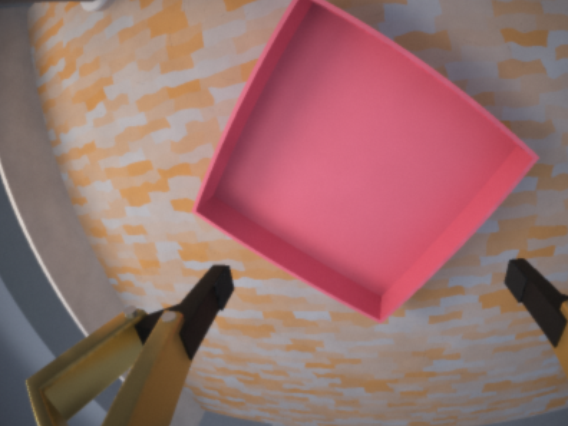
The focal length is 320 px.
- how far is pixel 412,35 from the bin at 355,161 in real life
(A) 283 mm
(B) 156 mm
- (B) 156 mm
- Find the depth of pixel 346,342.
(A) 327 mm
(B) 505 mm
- (B) 505 mm
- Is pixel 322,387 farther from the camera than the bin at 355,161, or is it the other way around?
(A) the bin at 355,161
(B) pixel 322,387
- (B) pixel 322,387
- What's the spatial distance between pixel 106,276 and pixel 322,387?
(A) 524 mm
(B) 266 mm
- (A) 524 mm
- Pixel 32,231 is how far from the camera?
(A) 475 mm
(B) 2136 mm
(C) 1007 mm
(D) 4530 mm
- (A) 475 mm
